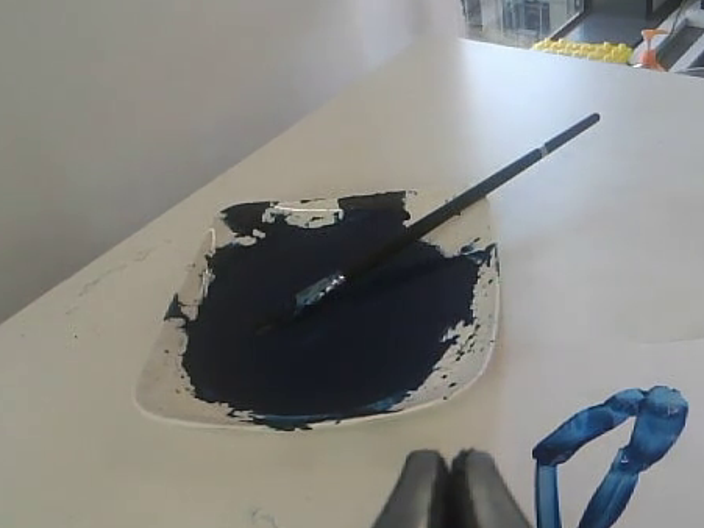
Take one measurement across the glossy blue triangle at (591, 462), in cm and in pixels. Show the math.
Physical span ≈ 5.7 cm
Endpoints: (548, 434), (633, 489)
Apparent span = √((633 - 548)² + (489 - 434)²) = 101 px
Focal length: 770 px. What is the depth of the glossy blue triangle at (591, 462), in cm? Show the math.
Depth = focal length × physical span / apparent span = 770 × 5.7 / 101 = 43.5 cm
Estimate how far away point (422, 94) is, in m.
0.82
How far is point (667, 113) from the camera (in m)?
0.72
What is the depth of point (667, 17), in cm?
294.8
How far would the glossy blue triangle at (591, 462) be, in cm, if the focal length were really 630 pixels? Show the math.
Depth = focal length × physical span / apparent span = 630 × 5.7 / 101 = 35.6 cm
